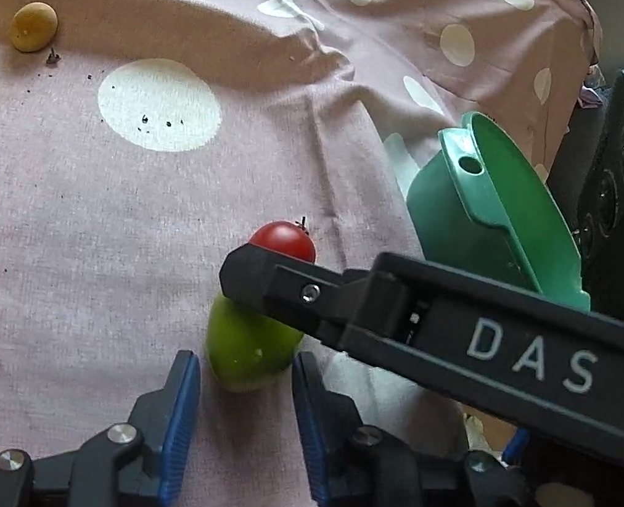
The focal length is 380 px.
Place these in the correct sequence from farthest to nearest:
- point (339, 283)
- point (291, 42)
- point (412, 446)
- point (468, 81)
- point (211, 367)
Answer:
point (468, 81), point (291, 42), point (412, 446), point (211, 367), point (339, 283)

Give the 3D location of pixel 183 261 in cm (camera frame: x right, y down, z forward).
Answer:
(-4.9, 0.3, 13.9)

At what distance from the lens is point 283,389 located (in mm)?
139

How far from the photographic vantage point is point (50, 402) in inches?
3.46

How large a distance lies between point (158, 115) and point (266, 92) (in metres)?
0.08

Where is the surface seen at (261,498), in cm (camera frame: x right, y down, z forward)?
(-1.5, 8.6, 11.2)

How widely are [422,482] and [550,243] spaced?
292 millimetres

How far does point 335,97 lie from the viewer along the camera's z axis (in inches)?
8.29

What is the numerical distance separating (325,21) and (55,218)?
0.33 metres

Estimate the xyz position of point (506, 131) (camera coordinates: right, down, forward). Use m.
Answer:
(0.321, -0.197, 0.534)

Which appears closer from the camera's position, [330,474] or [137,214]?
[330,474]

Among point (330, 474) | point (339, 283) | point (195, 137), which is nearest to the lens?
point (330, 474)

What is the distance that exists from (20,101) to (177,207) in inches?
3.58

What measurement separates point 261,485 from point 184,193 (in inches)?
4.77

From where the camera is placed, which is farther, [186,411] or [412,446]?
[412,446]

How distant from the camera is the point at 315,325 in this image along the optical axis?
9.4 centimetres

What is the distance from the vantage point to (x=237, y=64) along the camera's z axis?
204 mm

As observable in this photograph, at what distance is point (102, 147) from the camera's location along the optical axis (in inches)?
5.45

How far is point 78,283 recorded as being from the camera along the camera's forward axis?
0.362 feet

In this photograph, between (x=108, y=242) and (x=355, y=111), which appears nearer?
(x=108, y=242)

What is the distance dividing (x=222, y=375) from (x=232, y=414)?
2.0 centimetres

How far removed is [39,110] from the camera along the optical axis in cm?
12.5

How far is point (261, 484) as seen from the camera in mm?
115
